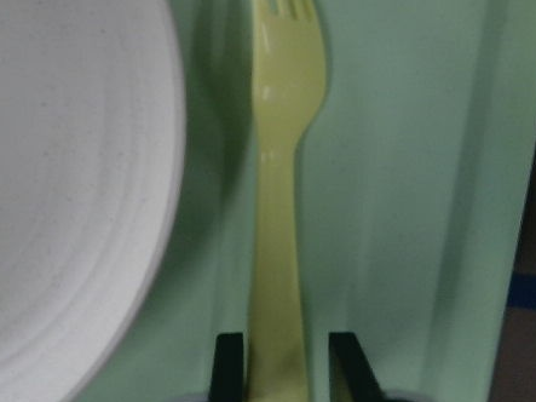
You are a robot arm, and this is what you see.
The horizontal offset in the image from the tool tip to the handle located at (282, 371) is 1 millimeter to the left.
The z-distance from the camera to the handle located at (282, 371) is 162 millimeters.
